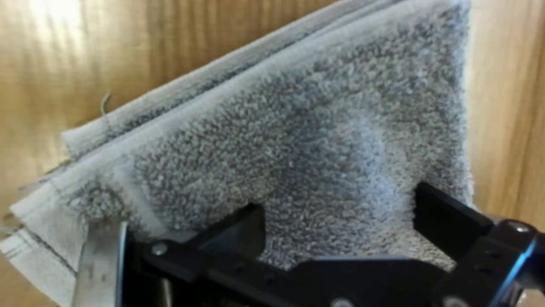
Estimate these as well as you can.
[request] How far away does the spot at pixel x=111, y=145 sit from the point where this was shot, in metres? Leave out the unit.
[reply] 0.115
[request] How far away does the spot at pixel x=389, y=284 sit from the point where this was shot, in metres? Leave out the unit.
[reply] 0.080
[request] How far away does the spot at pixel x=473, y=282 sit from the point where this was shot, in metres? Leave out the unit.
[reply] 0.075
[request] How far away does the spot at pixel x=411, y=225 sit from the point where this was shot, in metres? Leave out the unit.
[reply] 0.149
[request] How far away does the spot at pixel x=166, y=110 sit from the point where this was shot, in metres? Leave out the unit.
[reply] 0.117
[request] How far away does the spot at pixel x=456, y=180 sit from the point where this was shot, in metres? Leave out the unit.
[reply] 0.144
